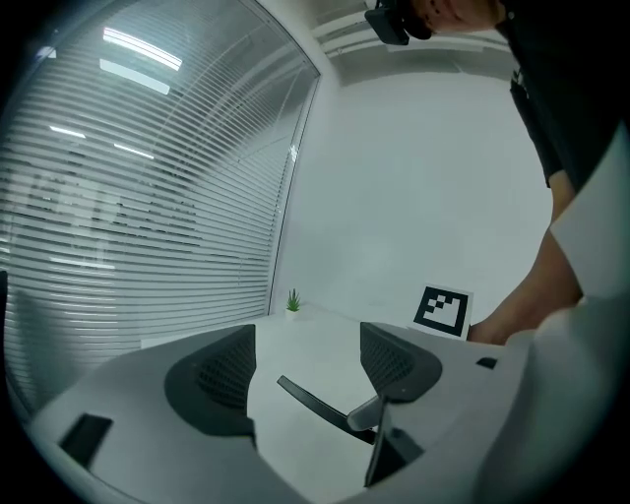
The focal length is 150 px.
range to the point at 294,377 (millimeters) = 297
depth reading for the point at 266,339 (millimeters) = 446
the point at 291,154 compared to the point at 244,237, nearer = point at 244,237
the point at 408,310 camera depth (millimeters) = 611
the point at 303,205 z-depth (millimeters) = 774
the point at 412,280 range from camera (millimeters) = 618
